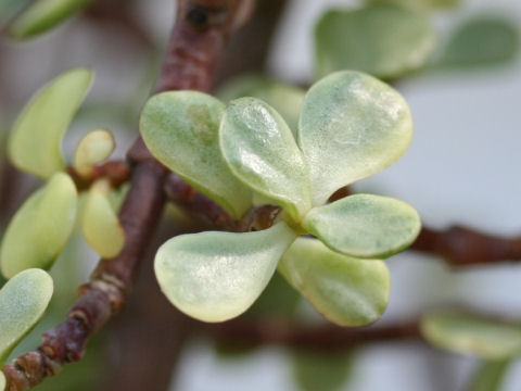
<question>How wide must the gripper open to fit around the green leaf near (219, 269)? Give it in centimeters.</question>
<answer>0.9 centimetres</answer>
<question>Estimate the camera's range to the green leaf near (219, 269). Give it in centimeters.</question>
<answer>Estimated at 12.8 centimetres.</answer>
